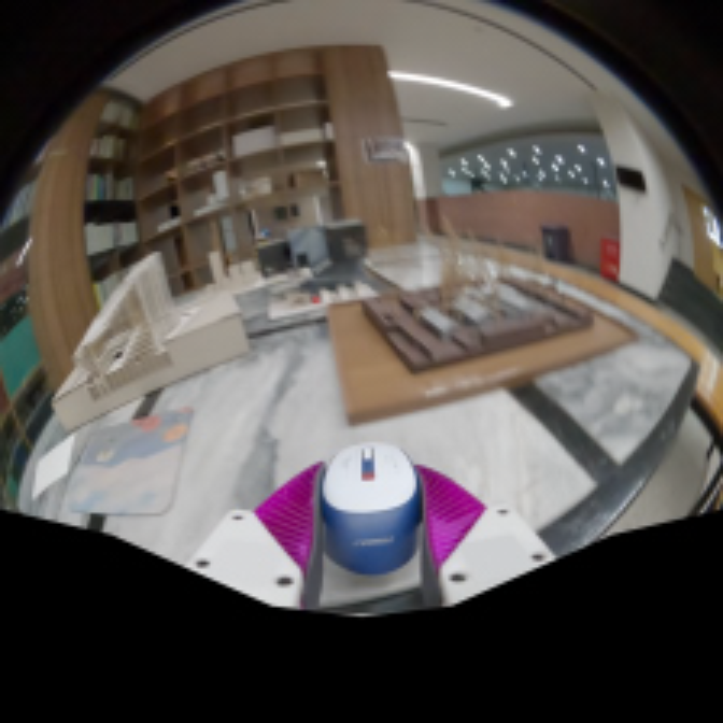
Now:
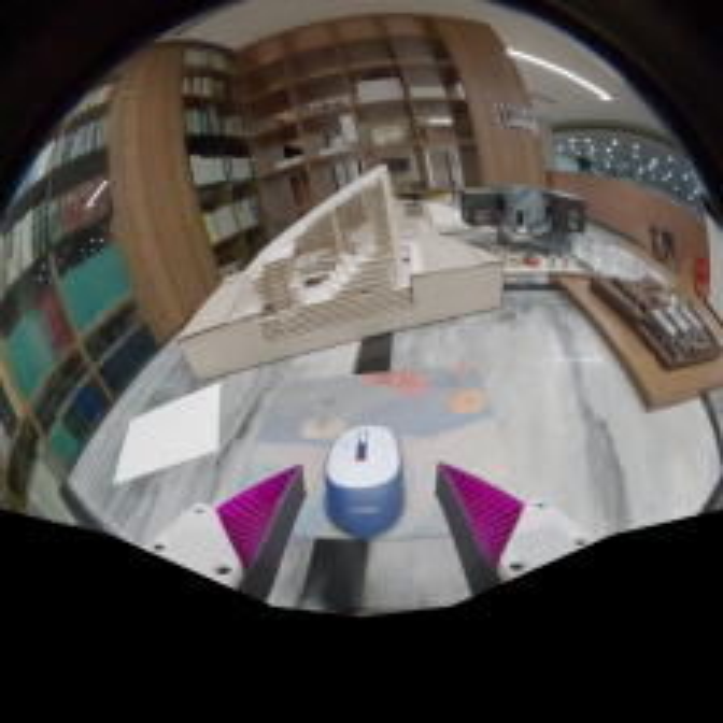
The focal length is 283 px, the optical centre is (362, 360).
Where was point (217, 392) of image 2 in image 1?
[72, 438]
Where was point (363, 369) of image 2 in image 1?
[136, 416]
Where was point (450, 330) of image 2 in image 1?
[199, 379]
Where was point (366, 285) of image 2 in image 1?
[137, 354]
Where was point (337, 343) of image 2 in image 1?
[133, 398]
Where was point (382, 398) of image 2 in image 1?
[135, 435]
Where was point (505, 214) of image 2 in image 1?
[291, 259]
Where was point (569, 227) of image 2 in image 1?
[350, 256]
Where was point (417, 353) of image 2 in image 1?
[169, 401]
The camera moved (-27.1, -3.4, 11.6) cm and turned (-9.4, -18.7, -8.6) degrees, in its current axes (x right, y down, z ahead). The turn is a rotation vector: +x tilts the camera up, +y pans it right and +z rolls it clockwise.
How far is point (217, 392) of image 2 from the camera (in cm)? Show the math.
Same point in image 1: (72, 438)
Lens distortion: too large to triangulate
Depth by eye ~ 39.2 cm
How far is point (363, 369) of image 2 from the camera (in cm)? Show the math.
Same point in image 1: (136, 416)
Lens distortion: too large to triangulate
Depth by eye ~ 37.6 cm
